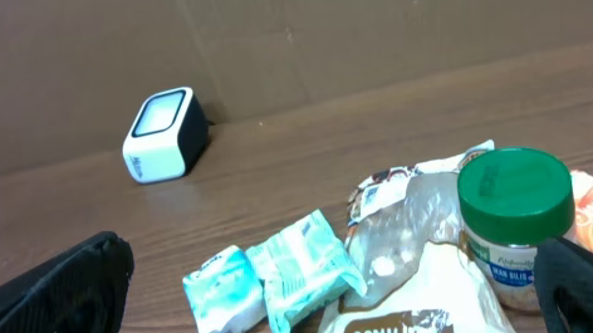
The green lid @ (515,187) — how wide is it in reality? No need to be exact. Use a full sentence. The physical width of the green lid @ (515,187) comes out to 61 mm.
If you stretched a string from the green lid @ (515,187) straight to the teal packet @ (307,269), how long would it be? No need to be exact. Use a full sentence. The green lid @ (515,187) and the teal packet @ (307,269) are 163 mm apart.
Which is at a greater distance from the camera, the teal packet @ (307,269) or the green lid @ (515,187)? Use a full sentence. Measured from the camera, the farther of the teal packet @ (307,269) and the green lid @ (515,187) is the teal packet.
